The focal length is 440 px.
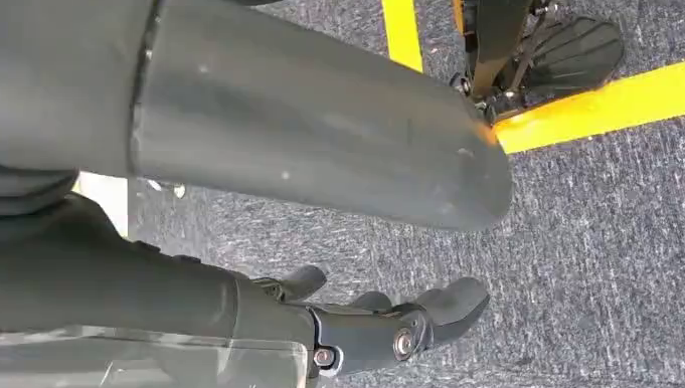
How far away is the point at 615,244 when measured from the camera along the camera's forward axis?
496 millimetres

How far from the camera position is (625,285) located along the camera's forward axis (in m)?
0.489

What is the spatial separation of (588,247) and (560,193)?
0.074m

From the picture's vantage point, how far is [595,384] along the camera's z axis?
20.08 inches

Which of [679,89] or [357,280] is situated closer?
[679,89]

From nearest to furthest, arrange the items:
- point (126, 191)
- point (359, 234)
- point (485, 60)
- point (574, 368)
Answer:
point (485, 60) → point (574, 368) → point (359, 234) → point (126, 191)

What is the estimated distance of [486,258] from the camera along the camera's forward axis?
0.605 m

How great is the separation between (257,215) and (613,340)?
26.60 inches

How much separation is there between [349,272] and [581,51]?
0.495 meters

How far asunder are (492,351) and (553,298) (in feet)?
0.392

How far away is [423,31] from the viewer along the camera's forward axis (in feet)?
2.209

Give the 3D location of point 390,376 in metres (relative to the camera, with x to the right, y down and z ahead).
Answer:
(0.080, 0.299, 0.713)

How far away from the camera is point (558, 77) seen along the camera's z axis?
51.7 centimetres

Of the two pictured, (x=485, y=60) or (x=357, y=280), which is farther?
(x=357, y=280)

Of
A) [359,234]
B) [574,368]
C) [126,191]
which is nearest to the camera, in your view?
[574,368]

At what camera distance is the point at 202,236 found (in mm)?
1062

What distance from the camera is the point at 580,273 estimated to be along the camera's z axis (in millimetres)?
521

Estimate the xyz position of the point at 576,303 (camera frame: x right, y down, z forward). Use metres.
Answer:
(0.292, 0.136, 0.525)

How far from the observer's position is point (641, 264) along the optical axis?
0.478 metres

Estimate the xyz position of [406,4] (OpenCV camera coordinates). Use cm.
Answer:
(10.5, -30.8, 69.2)

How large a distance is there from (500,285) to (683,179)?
10.01 inches

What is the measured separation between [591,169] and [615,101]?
0.085 metres
